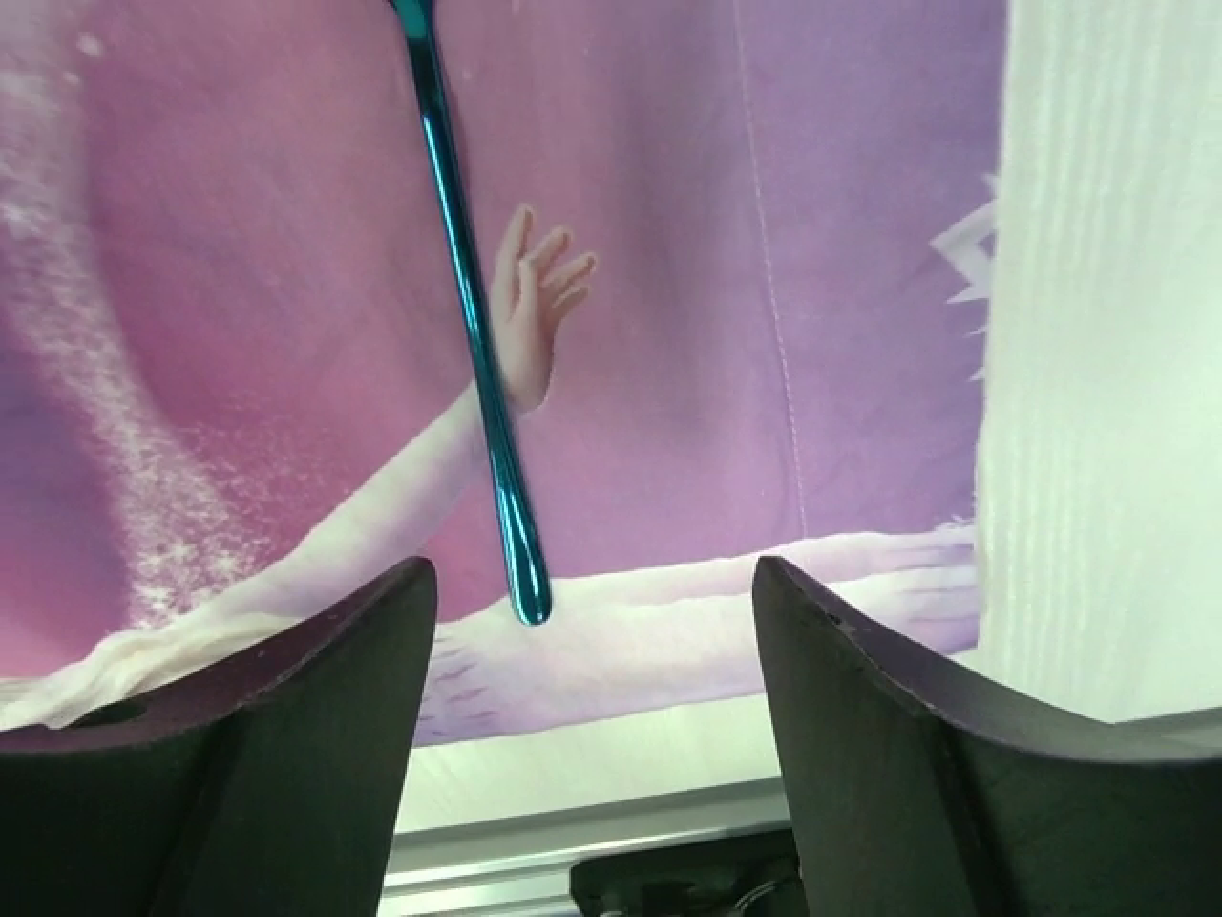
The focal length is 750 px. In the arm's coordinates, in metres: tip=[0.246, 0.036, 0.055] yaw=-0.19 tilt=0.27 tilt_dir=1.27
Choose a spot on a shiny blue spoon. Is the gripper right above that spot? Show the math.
Shiny blue spoon: pixel (516, 516)
Where the gripper would land: (589, 452)
Gap right in the image ≈ -0.018 m
Gap up in the image ≈ -0.021 m
Image right, in the arm's axes = (cos(yaw), sin(yaw)) = (cos(-0.19), sin(-0.19)) = (0.982, -0.189)
Image up, in the arm's axes = (-sin(yaw), cos(yaw)) = (0.189, 0.982)
Move = gap right × image right + gap up × image up = -0.018 × (0.982, -0.189) + (-0.021) × (0.189, 0.982) = (-0.022, -0.017) m
Target = tip + move = (0.246, 0.036) + (-0.022, -0.017) = (0.224, 0.019) m
Distance to move = √((-0.022)² + (-0.017)²) = 0.028 m
Lined up (within 0.02 m)? 0.028 ≥ 0.02, so no
